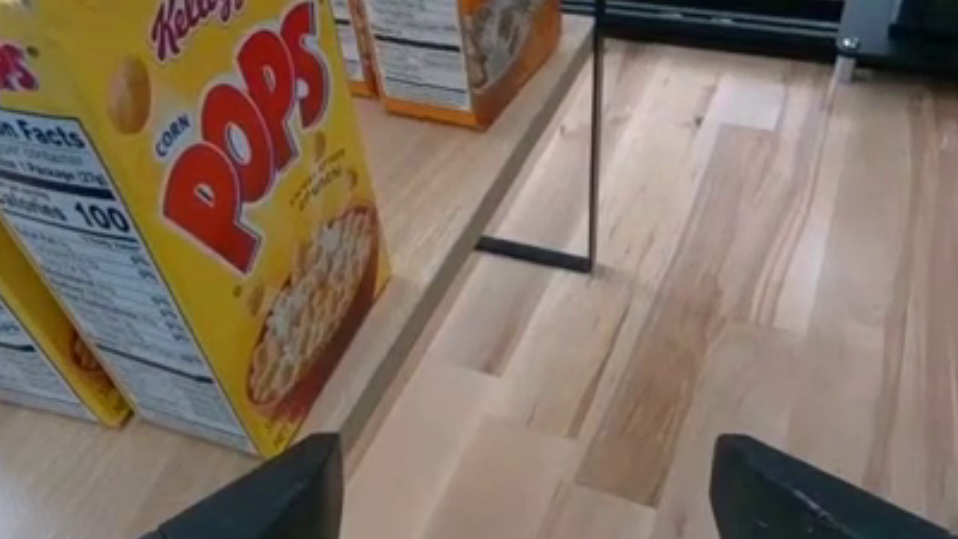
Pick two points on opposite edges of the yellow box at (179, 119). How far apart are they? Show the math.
True span ≈ 7.9 cm
Edges: (18, 234), (329, 14)
Span in pixels = √((329 − 18)² + (234 − 14)²) = 381 px
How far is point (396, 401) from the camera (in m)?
0.39
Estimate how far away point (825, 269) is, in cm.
41.6
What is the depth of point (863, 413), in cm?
35.5
